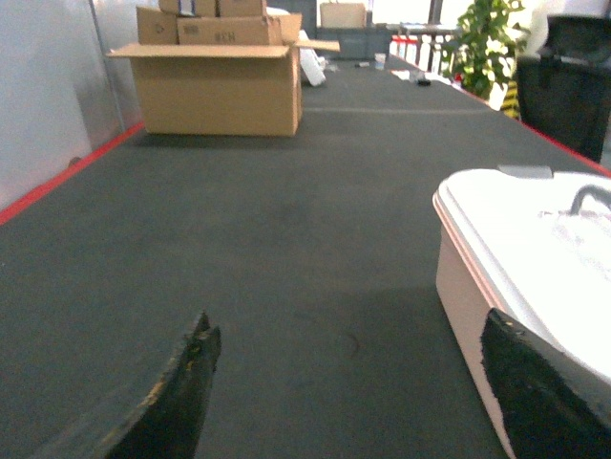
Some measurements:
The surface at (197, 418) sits 87 mm from the camera.
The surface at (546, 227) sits 361 mm from the camera.
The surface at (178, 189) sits 828 mm from the camera.
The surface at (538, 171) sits 461 mm from the camera.
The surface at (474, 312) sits 370 mm from the camera.
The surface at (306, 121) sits 1304 mm from the camera.
